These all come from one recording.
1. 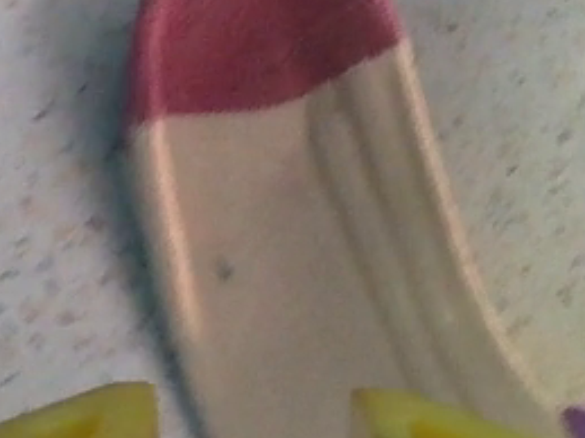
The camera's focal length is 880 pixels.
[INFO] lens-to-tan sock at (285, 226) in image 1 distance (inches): 7.8
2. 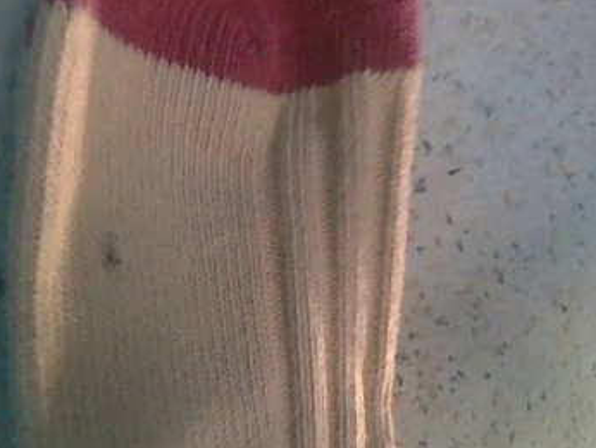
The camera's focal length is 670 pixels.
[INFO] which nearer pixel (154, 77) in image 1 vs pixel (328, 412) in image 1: pixel (154, 77) in image 1
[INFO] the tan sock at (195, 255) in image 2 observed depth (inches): 4.9
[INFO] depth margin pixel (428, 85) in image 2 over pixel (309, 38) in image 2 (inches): 1.4
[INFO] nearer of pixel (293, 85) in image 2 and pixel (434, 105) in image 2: pixel (293, 85) in image 2
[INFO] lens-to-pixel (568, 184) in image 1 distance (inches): 9.6
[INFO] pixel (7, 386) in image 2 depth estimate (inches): 4.3
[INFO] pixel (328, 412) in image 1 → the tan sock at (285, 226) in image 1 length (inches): 1.6
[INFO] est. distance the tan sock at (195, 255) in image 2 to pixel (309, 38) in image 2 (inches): 1.8
